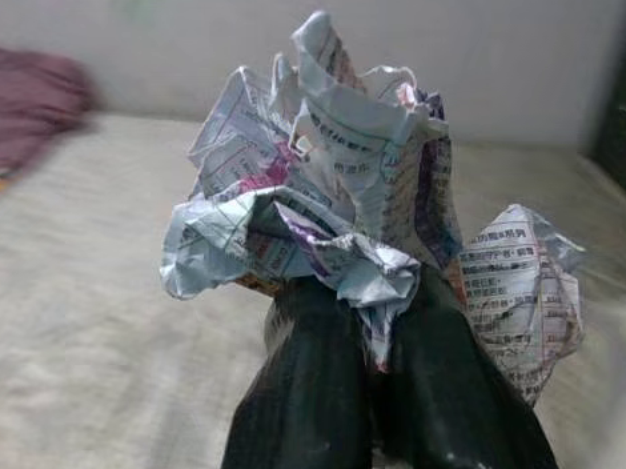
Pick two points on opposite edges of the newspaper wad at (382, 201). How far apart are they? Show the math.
Physical size ~ 8.2 cm
Edge pixels: (199, 136), (571, 269)
Size in pixels = sqrt((571 - 199)**2 + (269 - 136)**2) = 395 px
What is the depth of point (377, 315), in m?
0.075
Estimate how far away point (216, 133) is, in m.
0.097
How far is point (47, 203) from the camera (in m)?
0.955
